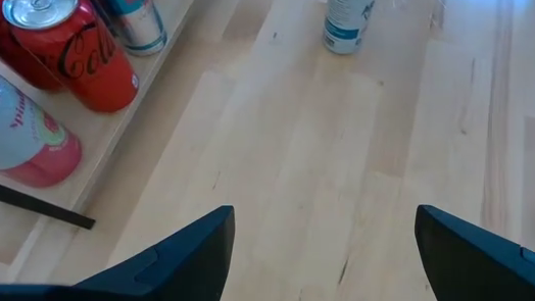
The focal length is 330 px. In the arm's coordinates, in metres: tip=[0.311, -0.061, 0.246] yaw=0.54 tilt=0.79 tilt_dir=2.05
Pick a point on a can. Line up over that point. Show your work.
Can: pixel (349, 15)
Spot straight below the gripper: (287, 284)
Gap right in the picture ≈ 0.071 m
Gap up in the picture ≈ 0.299 m
Picture right, in the arm's axes = (cos(yaw), sin(yaw)) = (cos(0.54), sin(0.54)) = (0.858, 0.514)
Picture up, in the arm's axes = (-sin(yaw), cos(yaw)) = (-0.514, 0.858)
Move = gap right × picture right + gap up × picture up = 0.071 × (0.858, 0.514) + 0.299 × (-0.514, 0.858) = (-0.093, 0.293) m
New position = tip + move = (0.311, -0.061) + (-0.093, 0.293) = (0.218, 0.232) m
Distance to move = √((-0.093)² + 0.293²) = 0.307 m
Already lined up (within 0.02 m)? 0.307 ≥ 0.02, so no
